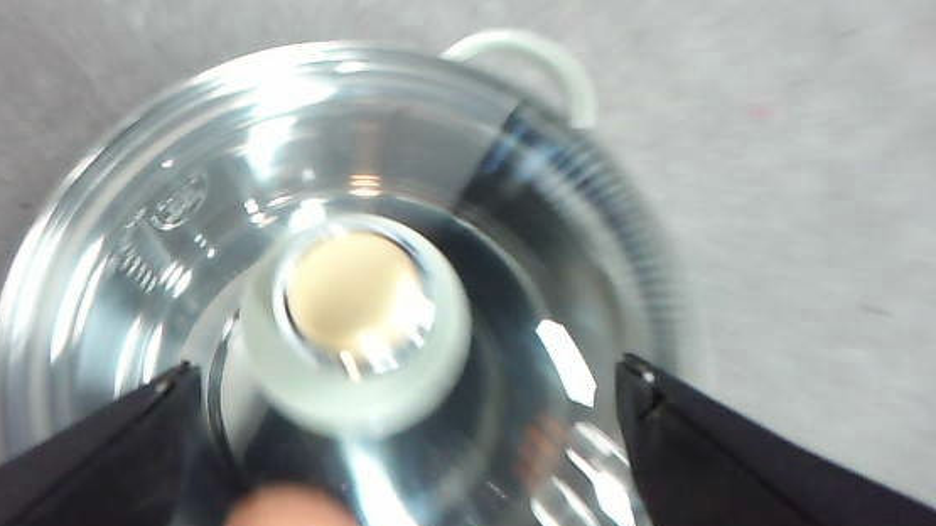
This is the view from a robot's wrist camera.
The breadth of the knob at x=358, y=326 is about 7.2 cm.
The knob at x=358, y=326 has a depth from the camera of 21.5 cm.
